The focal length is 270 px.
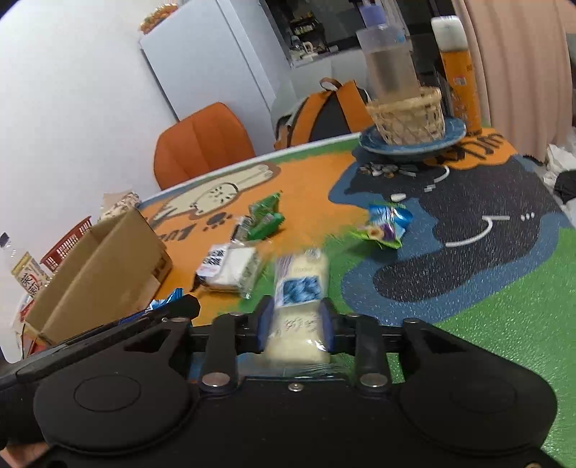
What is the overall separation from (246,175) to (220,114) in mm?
712

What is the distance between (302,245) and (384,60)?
24.7cm

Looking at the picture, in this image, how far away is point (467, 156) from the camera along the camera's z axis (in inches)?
11.61

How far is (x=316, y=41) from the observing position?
2.400 m

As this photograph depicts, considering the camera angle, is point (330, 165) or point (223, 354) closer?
point (223, 354)

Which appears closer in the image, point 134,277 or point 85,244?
point 134,277

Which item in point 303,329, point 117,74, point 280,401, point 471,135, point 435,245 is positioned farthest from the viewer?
point 117,74

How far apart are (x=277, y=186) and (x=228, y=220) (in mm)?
95

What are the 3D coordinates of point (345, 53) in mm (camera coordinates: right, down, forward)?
(167, -620, 744)

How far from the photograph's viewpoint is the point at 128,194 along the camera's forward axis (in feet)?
2.335

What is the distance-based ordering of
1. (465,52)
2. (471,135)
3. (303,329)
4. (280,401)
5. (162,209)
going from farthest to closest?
(162,209), (471,135), (465,52), (303,329), (280,401)

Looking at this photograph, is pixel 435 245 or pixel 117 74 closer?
pixel 435 245

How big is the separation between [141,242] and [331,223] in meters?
0.233

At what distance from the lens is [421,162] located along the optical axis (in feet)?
1.062

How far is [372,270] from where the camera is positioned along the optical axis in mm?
220

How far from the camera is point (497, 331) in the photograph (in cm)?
13.2

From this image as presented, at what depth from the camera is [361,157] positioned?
15.56 inches

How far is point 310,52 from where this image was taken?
5.708 ft

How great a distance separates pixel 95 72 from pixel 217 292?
1217 mm

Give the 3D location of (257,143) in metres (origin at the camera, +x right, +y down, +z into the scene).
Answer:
(-0.180, -0.440, 1.203)

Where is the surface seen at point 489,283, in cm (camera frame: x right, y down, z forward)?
(14.4, 3.5, 16.1)

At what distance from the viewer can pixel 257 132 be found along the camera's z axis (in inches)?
46.00

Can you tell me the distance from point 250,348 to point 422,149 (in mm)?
297
